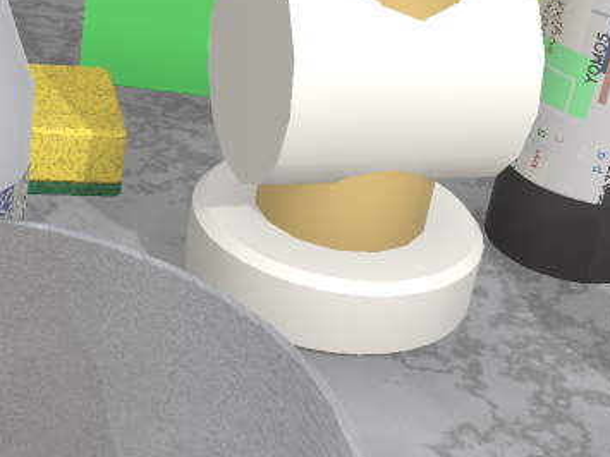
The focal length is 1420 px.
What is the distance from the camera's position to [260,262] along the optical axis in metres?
0.544

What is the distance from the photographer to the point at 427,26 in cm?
51.7

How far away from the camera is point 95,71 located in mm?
675

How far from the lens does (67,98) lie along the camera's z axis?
644 mm

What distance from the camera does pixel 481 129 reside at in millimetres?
537

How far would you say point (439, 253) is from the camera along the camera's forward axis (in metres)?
0.569

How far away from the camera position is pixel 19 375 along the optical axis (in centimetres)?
40.0

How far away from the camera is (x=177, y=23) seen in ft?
2.386
